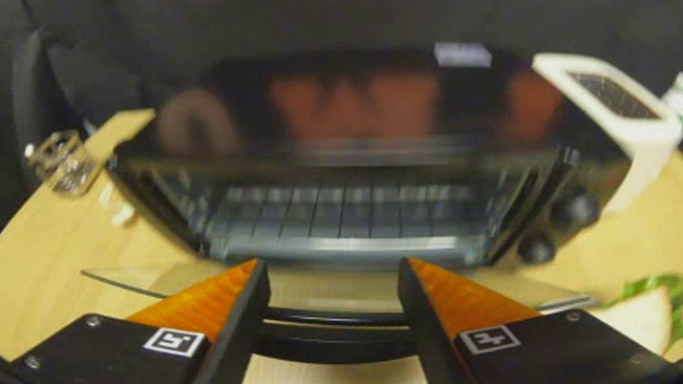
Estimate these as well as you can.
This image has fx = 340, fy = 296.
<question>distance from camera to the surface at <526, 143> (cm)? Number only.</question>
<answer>22.1</answer>
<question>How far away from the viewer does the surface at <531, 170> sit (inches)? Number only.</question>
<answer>8.5</answer>
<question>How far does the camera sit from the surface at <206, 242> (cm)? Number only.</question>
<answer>36.6</answer>
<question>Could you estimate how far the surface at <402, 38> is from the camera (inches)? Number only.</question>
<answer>23.0</answer>
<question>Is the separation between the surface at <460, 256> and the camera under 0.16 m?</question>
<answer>No</answer>
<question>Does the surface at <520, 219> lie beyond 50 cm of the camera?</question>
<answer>No</answer>
